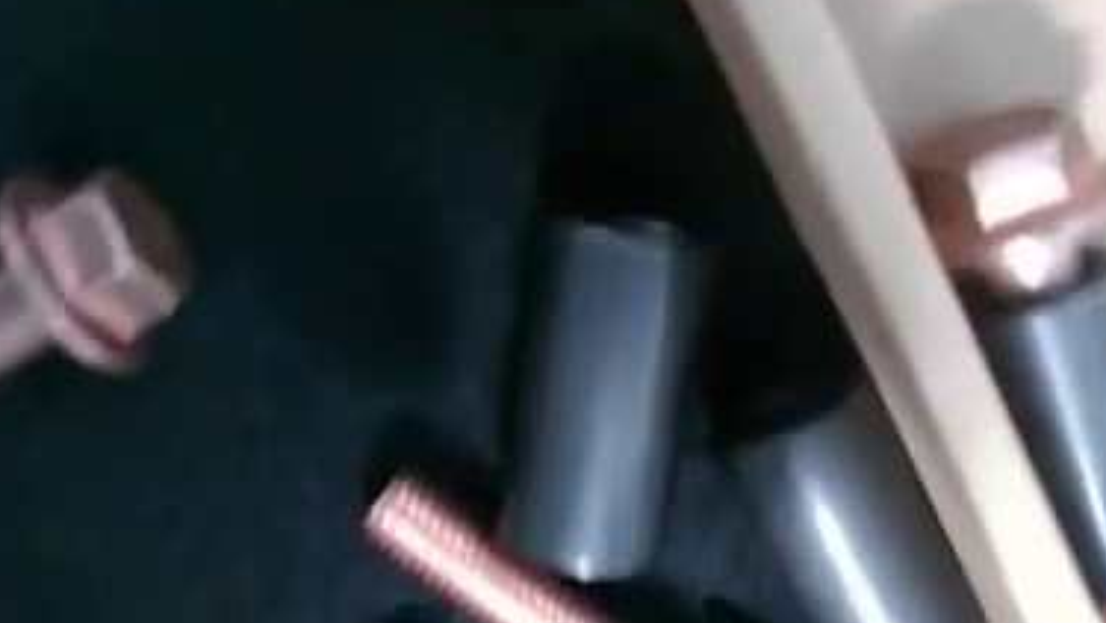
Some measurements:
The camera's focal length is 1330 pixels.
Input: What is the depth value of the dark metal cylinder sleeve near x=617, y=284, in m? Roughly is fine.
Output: about 0.13 metres
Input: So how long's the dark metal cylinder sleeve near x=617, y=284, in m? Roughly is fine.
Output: about 0.04 metres
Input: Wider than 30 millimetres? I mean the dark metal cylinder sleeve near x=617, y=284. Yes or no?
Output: no
